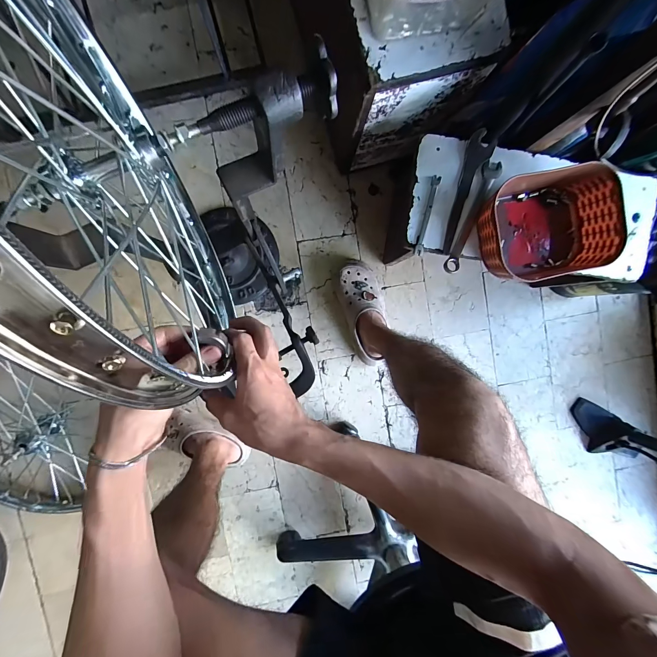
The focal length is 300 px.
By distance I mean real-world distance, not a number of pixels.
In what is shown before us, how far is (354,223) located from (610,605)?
716mm

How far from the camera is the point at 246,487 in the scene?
769 millimetres

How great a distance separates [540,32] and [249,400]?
65.5 cm

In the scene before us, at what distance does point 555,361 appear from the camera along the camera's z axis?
807 millimetres

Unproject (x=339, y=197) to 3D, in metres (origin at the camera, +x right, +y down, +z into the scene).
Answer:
(0.027, -0.316, 0.736)

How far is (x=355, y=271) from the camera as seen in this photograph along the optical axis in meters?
0.704

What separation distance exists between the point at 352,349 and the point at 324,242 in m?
0.272

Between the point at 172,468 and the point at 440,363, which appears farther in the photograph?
the point at 172,468

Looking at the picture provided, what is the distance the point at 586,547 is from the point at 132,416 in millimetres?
363

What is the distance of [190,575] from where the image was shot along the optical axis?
1.167ft

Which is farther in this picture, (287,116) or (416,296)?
(416,296)

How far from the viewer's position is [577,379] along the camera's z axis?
2.691 feet

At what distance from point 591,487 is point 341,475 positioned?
960 mm

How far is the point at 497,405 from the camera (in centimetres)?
29.5

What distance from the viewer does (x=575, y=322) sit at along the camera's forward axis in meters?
0.805

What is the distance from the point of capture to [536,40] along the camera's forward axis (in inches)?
17.73

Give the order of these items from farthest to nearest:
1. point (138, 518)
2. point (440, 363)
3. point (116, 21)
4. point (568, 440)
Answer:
point (568, 440)
point (116, 21)
point (440, 363)
point (138, 518)

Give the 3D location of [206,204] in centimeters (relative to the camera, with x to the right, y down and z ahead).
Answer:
(-27.8, -28.3, 69.4)

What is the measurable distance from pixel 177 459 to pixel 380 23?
93.6 cm

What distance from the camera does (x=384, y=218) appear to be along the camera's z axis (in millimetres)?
745

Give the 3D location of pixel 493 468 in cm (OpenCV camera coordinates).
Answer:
(15.2, 12.8, 27.9)

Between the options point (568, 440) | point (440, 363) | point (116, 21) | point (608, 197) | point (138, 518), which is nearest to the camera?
point (138, 518)
